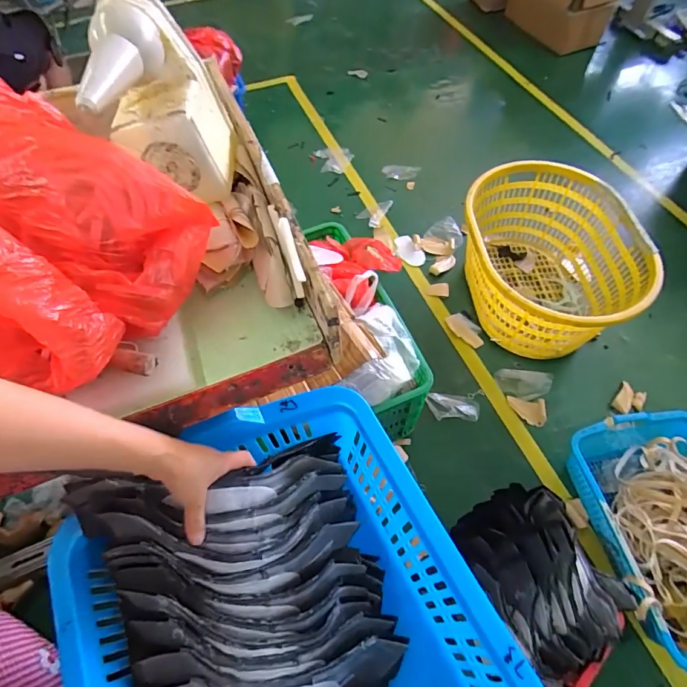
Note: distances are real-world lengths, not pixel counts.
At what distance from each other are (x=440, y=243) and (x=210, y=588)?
4.568 feet

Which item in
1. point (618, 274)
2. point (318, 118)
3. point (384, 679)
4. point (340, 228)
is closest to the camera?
point (384, 679)

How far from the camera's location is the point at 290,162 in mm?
1854

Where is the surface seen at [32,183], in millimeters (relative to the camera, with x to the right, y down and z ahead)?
(-275, -142, 362)

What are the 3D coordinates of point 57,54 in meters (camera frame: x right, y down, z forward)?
(-1.037, -1.048, 1.484)

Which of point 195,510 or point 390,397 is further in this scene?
point 390,397

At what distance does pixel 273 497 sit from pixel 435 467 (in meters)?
0.832

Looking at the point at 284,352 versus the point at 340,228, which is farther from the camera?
the point at 340,228

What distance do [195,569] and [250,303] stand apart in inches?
12.41

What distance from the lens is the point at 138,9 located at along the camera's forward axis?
0.427m

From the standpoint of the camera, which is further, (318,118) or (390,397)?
(318,118)

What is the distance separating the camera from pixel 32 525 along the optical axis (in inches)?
41.90

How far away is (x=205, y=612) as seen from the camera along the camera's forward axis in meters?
0.451

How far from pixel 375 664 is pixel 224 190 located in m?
0.627

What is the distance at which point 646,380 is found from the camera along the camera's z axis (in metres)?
1.278

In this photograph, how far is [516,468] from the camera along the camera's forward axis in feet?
3.776

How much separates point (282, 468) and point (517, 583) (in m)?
0.552

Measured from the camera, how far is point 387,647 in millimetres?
505

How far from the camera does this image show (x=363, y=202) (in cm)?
170.8

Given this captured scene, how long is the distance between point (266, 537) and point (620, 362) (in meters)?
1.283

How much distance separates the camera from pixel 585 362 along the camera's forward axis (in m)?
1.308

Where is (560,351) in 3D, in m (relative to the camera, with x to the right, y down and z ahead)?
(0.652, 0.025, 1.227)

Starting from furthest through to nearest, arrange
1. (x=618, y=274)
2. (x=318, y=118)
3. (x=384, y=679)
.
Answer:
(x=318, y=118)
(x=618, y=274)
(x=384, y=679)
